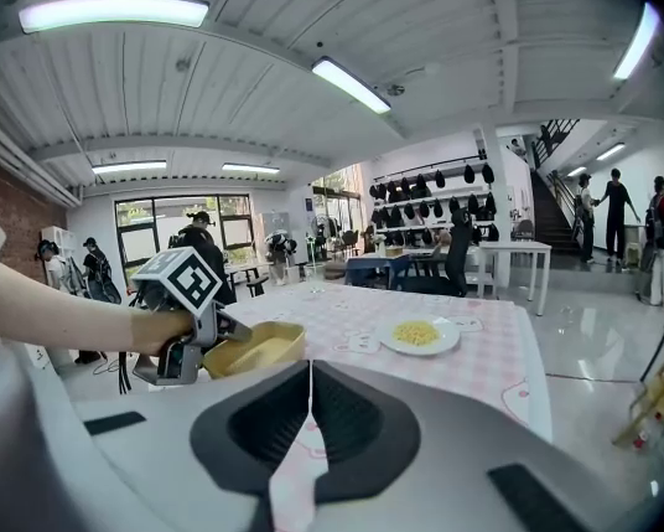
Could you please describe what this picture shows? A wide-angle view from a gripper shows a table with a pink-and-white checked cloth, a plate of small yellow pieces and a yellow container beside another hand-held gripper, with people and shelves in a bright room behind.
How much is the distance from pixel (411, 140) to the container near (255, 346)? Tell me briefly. Approximately 13.9 feet.
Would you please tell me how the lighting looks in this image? Bright, with ceiling lights and daylight
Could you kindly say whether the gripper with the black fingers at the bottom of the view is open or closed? It looks closed or nearly closed, with its fingertips together.
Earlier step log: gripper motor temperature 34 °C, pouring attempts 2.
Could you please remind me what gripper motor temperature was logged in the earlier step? 34 °C
